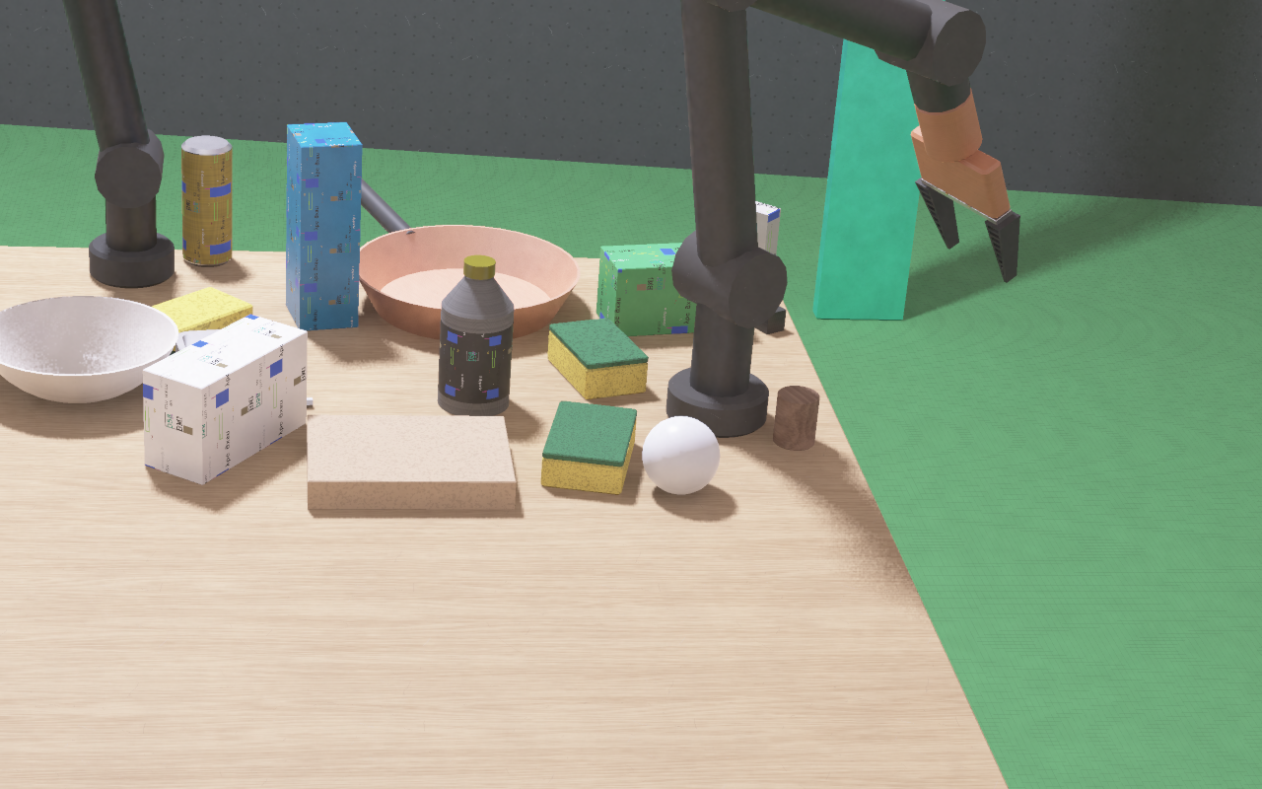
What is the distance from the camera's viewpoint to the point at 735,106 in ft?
6.74

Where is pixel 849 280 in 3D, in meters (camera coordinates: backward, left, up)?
(-4.785, -0.454, 0.237)

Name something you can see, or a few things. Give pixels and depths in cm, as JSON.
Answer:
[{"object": "sponge", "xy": [597, 358], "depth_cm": 224.8}, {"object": "cylinder", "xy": [796, 417], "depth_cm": 216.7}]

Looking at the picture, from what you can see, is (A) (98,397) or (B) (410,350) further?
(B) (410,350)

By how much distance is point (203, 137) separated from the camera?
2464mm

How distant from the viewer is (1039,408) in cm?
449.1

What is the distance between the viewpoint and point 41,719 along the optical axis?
5.541 feet

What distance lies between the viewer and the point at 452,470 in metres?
2.03

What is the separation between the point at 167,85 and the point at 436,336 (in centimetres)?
336.1

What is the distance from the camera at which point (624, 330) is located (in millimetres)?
2394

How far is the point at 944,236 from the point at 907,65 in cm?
27.1

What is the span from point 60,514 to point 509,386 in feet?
1.50

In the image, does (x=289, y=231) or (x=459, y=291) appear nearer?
(x=459, y=291)

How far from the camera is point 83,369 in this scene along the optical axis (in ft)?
7.30

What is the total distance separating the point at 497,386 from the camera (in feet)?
7.20

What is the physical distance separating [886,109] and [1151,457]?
2.902ft

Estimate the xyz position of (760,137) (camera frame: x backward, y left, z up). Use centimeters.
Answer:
(-558.1, -31.4, 62.2)

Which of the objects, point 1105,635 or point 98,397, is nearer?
point 98,397
